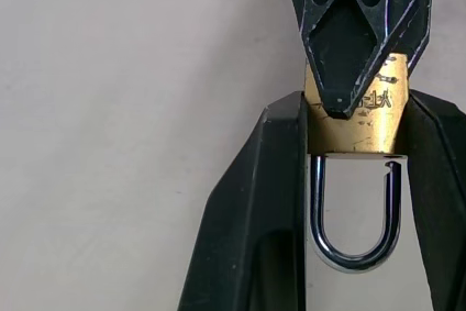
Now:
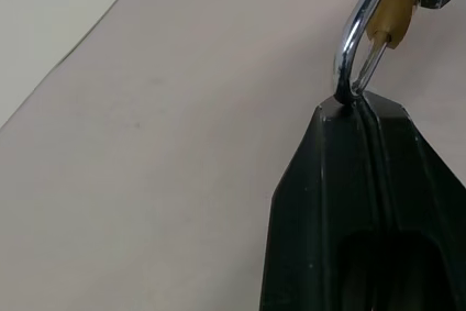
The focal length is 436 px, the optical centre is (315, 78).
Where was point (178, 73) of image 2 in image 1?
[5, 33]
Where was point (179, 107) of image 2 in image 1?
[17, 71]
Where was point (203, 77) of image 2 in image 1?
[38, 30]
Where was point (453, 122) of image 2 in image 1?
hidden
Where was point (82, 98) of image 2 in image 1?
out of view
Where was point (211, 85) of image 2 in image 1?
[49, 36]
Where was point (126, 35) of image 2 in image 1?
out of view
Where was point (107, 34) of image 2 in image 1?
out of view
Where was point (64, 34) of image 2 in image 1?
out of view
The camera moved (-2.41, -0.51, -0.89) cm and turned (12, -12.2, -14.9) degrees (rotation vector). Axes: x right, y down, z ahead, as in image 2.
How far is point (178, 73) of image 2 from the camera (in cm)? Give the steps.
Match in image 1: (5, 33)
Lens distortion: too large to triangulate
Depth by eye ≈ 28.1 cm
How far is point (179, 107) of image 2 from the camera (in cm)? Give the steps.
Match in image 1: (17, 71)
Lens distortion: too large to triangulate
Depth by eye ≈ 25.7 cm
